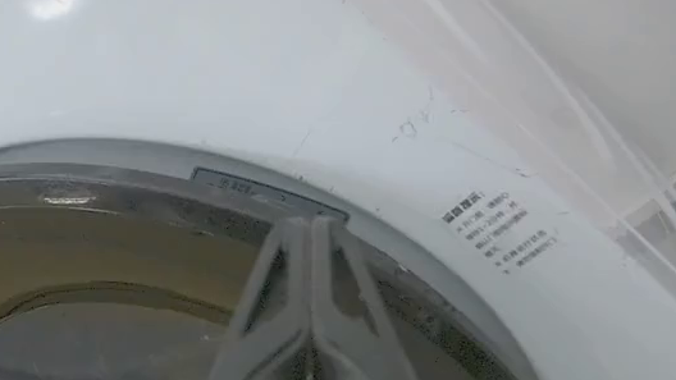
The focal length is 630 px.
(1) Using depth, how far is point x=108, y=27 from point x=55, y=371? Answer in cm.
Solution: ~26.0 cm
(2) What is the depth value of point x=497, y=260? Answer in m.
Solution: ~0.308 m
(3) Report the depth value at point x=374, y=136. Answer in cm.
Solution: ~28.1 cm
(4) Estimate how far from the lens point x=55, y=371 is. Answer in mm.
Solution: ~413 mm
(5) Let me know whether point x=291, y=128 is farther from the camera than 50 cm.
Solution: no
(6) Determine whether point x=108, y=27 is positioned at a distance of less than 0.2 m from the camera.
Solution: no
